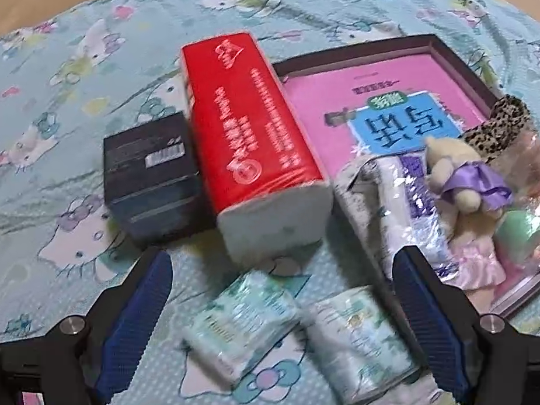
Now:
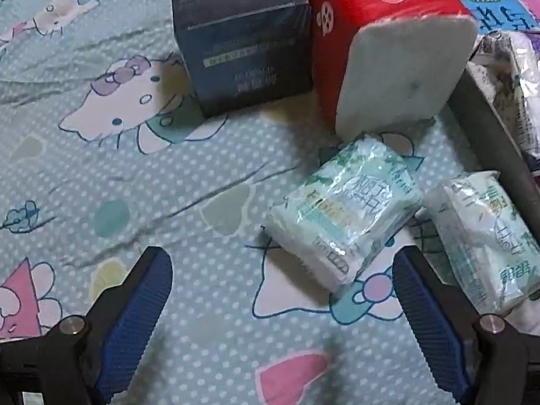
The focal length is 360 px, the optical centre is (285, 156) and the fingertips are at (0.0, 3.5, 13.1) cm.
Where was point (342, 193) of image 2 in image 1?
[230, 317]
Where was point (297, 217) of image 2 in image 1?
[199, 334]
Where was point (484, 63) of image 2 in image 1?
[361, 191]
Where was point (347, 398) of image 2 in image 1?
out of view
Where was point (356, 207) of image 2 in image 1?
[239, 327]
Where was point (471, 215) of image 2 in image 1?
[331, 330]
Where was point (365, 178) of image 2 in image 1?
[247, 305]
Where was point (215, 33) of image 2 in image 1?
[133, 201]
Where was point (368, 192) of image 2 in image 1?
[248, 316]
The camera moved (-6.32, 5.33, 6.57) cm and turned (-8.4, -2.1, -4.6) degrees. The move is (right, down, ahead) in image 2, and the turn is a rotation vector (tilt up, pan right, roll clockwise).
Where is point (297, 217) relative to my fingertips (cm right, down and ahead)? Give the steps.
Match in image 1: (199, 334)
Lens distortion: too large to triangulate
Depth ≈ 16.6 cm
Right of the camera = (x - centre x) * depth / focal length = (297 - 285) * 16.6 / 360 = 0.6 cm
Down from the camera = (y - centre y) * depth / focal length = (217 - 156) * 16.6 / 360 = 2.8 cm
From the fingertips = (right, down, depth) - fingertips = (0.6, 2.8, 16.6) - (0.0, 3.5, 13.1) = (0.6, -0.7, 3.5) cm
Between the fingers? no
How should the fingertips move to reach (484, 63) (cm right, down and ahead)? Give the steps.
Match in image 1: (361, 191)
Lens distortion: too large to triangulate
Depth ≈ 20.8 cm
Right of the camera ≈ 13.3 cm
Down from the camera ≈ -6.2 cm
From the fingertips = (right, down, depth) - fingertips = (13.3, -6.2, 20.8) - (0.0, 3.5, 13.1) = (13.3, -9.7, 7.7) cm
Between the fingers? no
